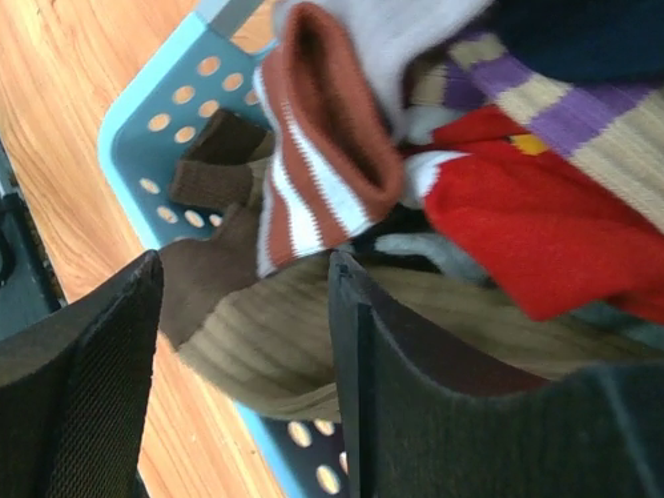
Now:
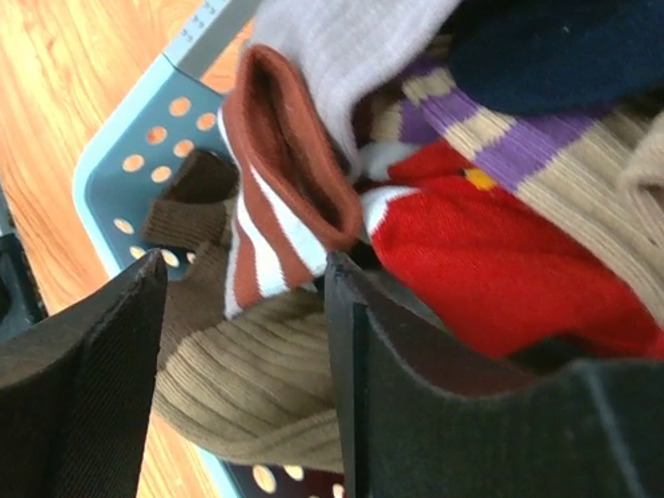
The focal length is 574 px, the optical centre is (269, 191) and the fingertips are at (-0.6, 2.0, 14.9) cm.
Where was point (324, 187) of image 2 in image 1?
[365, 148]
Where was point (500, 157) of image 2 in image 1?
[555, 123]
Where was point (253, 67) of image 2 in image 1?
[299, 24]
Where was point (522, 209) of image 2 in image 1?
[574, 175]
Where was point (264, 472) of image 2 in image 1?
[298, 427]
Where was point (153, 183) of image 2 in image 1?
[177, 143]
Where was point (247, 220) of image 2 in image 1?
[283, 180]
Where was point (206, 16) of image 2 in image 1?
out of view
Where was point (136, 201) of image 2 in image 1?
[161, 161]
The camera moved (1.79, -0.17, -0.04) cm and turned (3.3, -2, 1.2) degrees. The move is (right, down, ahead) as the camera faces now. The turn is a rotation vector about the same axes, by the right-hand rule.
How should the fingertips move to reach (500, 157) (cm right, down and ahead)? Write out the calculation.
Match in image 1: (555, 123)
Lens distortion: small
Corrected for the turn = (555, 123) rotated by (-3.3, 2, -1.2) degrees = (578, 149)
Parallax in x = 578 − 500 = 78 px
Pixels from centre = 578 − 269 = 309 px
Depth = (focal length × move right − pixels from centre × move ahead) ÷ parallax = (574 × 1.79 − 309 × (-0.04)) ÷ 78 = (1027.46 − (-12.36)) ÷ 78 = 1039.82 ÷ 78 = 13.3 cm
Right of the camera = (x − centre x) × depth ÷ focal length = (500 − 269) × 13.3 ÷ 574 = 5.4 cm
Down from the camera = (y − centre y) × depth ÷ focal length = (157 − 191) × 13.3 ÷ 574 = -0.8 cm
Offset = (right, down, depth) − fingertips = (5.4, -0.8, 13.3) − (-0.6, 2.0, 14.9) = (6.0, -2.8, -1.6) cm
Between the fingers? no
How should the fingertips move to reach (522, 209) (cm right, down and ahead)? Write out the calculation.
Match in image 1: (574, 175)
Lens distortion: small
Corrected for the turn = (574, 175) rotated by (-3.3, 2, -1.2) degrees = (600, 201)
Parallax in x = 600 − 522 = 78 px
Pixels from centre = 600 − 269 = 331 px
Depth = (focal length × move right − pixels from centre × move ahead) ÷ parallax = (574 × 1.79 − 331 × (-0.04)) ÷ 78 = (1027.46 − (-13.24)) ÷ 78 = 1040.7 ÷ 78 = 13.3 cm
Right of the camera = (x − centre x) × depth ÷ focal length = (522 − 269) × 13.3 ÷ 574 = 5.9 cm
Down from the camera = (y − centre y) × depth ÷ focal length = (209 − 191) × 13.3 ÷ 574 = 0.4 cm
Offset = (right, down, depth) − fingertips = (5.9, 0.4, 13.3) − (-0.6, 2.0, 14.9) = (6.5, -1.6, -1.6) cm
Between the fingers? no
